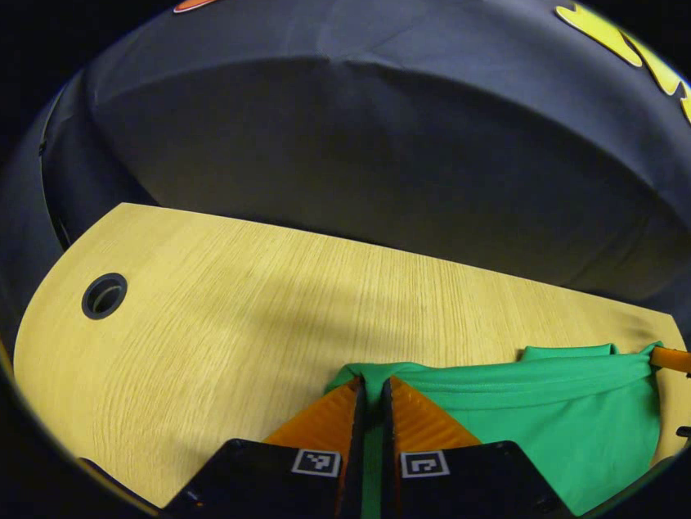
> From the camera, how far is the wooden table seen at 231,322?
20.2 centimetres
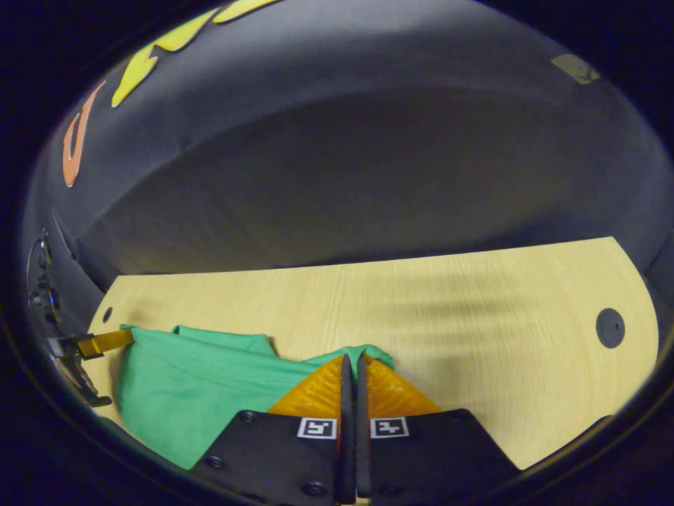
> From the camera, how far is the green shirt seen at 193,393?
13.4 centimetres
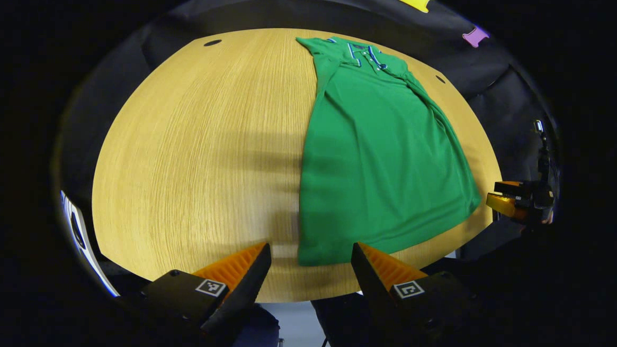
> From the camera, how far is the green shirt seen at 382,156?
20.6 centimetres
